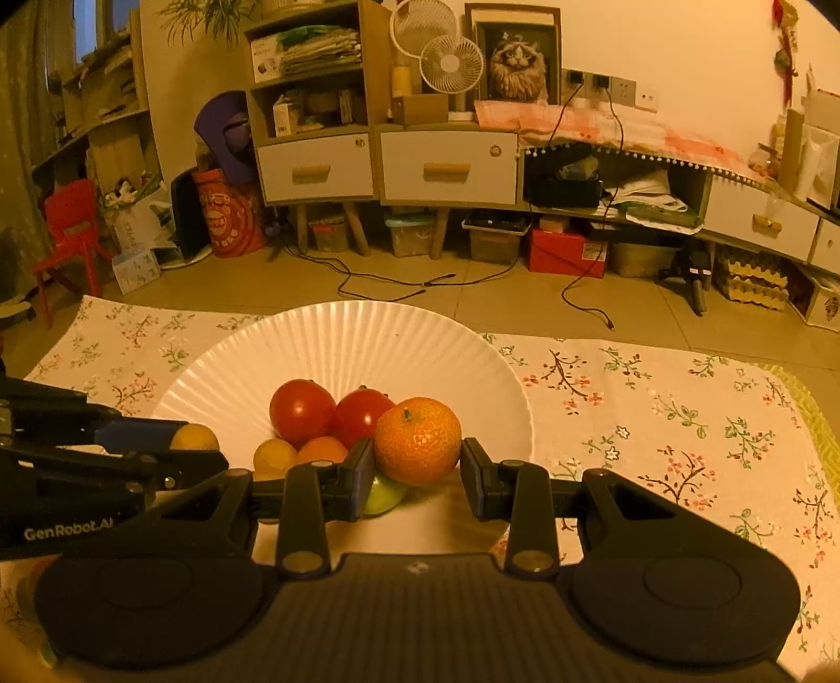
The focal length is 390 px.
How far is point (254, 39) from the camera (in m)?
0.78
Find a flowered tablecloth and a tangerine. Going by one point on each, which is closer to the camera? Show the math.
Flowered tablecloth: pixel (657, 421), depth ≈ 21.1 cm
Tangerine: pixel (418, 440), depth ≈ 14.0 cm
Compare the depths: 14.0 < 21.1
Closer to the camera: tangerine
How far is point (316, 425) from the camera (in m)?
0.20
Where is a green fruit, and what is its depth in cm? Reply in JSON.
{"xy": [386, 494], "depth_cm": 16.2}
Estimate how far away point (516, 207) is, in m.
0.95
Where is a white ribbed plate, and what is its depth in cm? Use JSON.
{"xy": [342, 342], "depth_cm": 25.2}
